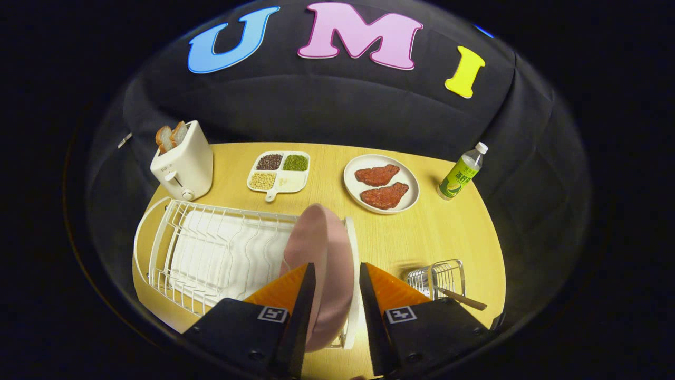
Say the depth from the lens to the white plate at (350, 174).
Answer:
About 43.9 cm.
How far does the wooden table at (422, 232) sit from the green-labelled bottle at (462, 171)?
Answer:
About 20.3 cm.
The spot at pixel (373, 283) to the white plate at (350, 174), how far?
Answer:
About 36.0 cm.
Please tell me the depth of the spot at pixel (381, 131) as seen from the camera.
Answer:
About 55.6 cm.
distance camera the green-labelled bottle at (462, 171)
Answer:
About 35.5 cm.
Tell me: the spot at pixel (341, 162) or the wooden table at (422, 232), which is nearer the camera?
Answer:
The wooden table at (422, 232).
